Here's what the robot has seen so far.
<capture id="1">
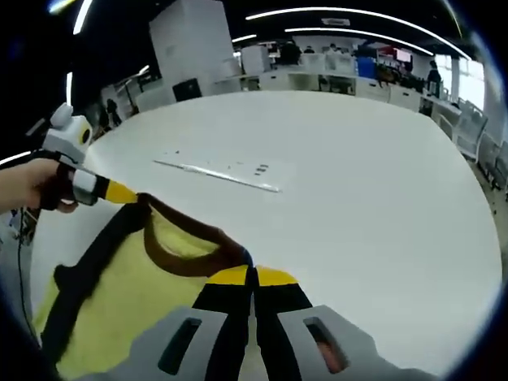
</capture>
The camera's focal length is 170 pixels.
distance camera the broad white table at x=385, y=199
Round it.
Roughly 16 centimeters.

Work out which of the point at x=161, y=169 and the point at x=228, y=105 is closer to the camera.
The point at x=161, y=169.

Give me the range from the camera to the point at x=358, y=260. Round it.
Roughly 12 centimeters.

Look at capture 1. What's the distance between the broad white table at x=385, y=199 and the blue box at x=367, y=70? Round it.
Roughly 204 centimeters.

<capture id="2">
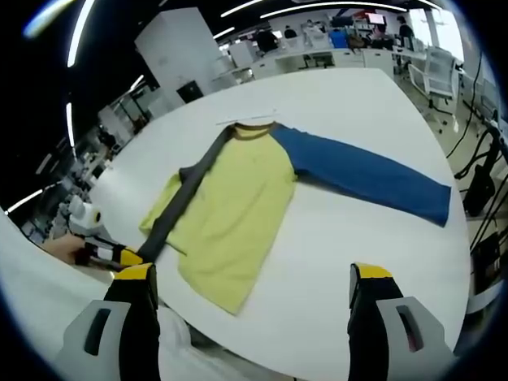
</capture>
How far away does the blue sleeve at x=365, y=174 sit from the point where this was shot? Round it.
Roughly 25 centimeters.

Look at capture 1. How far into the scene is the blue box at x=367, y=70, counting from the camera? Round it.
Roughly 124 centimeters.

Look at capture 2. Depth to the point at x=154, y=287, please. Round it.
Roughly 8 centimeters.

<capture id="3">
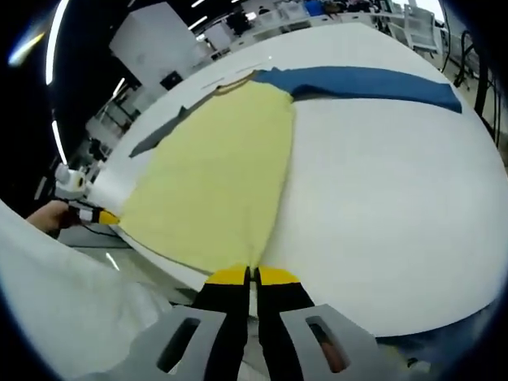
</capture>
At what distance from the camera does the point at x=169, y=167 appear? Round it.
Roughly 30 centimeters.

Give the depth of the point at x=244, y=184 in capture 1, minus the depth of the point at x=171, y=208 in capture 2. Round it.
-13 centimeters.

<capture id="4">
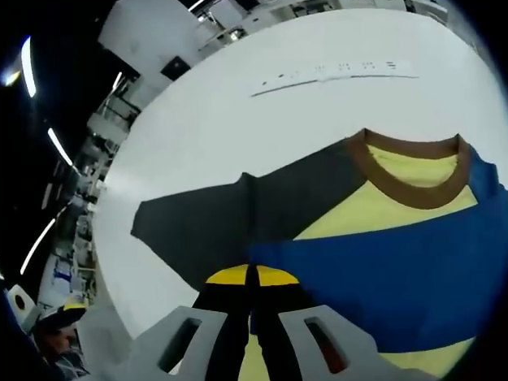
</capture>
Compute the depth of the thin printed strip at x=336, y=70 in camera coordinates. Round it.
Roughly 20 centimeters.

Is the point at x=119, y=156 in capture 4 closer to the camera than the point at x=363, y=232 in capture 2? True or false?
False.

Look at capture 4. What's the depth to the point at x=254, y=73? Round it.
Roughly 32 centimeters.

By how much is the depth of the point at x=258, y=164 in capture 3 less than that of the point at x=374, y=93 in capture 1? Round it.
107 centimeters.

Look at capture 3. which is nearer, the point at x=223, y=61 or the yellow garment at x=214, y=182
The yellow garment at x=214, y=182.

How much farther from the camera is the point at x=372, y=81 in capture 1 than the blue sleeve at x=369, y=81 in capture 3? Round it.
102 centimeters.

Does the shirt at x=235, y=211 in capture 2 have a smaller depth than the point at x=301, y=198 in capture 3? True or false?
False.

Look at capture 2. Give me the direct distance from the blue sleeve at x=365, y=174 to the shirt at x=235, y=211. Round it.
Roughly 24 centimeters.

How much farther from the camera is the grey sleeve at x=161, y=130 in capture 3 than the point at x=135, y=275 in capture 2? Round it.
42 centimeters.

